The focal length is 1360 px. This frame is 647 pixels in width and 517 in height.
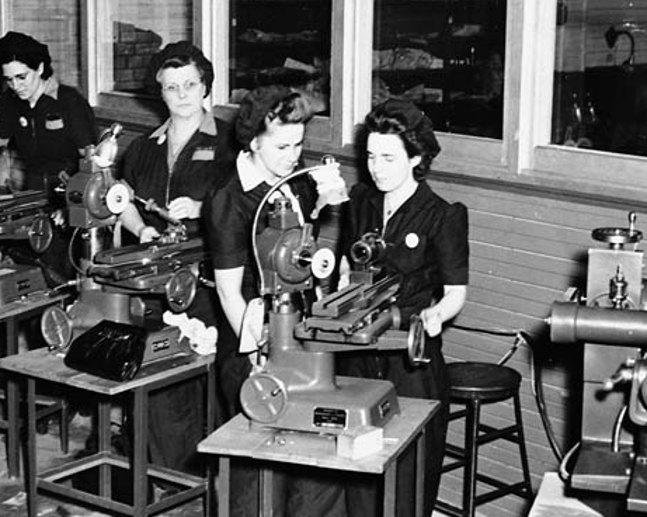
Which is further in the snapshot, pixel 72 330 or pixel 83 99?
pixel 83 99

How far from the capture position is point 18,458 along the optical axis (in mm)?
5777

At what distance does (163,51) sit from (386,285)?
1.65 metres

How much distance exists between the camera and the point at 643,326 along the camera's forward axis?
10.9 feet

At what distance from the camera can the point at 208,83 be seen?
5297 mm

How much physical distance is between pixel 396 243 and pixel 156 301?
1146 mm

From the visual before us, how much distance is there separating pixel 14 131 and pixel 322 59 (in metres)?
1.53

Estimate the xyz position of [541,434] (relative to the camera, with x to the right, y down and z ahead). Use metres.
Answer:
(0.82, 0.66, 5.14)

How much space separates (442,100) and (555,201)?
788mm

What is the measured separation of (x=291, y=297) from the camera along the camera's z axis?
4046 millimetres

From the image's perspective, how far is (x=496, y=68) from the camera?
207 inches

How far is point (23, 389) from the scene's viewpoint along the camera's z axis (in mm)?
6159

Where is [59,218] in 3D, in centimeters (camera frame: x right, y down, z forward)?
(-110, -17, 567)

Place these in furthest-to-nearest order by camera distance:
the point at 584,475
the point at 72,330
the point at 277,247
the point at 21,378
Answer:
the point at 21,378, the point at 72,330, the point at 277,247, the point at 584,475

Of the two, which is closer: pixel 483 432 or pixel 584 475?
pixel 584 475

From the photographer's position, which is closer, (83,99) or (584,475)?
(584,475)

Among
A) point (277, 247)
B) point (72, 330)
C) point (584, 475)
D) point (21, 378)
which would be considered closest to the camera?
point (584, 475)

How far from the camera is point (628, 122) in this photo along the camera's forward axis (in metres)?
4.91

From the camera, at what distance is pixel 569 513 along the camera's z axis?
3416 millimetres

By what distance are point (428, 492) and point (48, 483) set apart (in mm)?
1392

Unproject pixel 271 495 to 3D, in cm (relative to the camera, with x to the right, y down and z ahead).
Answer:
(-17, 79, 458)

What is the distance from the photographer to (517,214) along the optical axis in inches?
199

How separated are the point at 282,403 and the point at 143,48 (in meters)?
3.51
